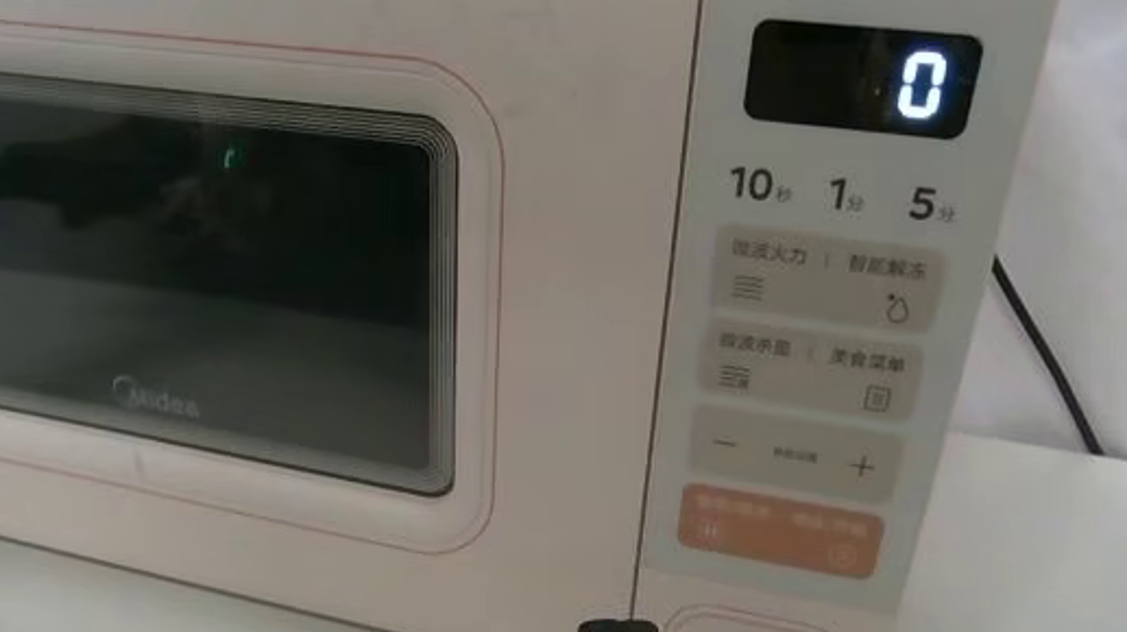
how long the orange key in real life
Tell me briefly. Lengthwise, the orange key comes in at around 2.3 inches.
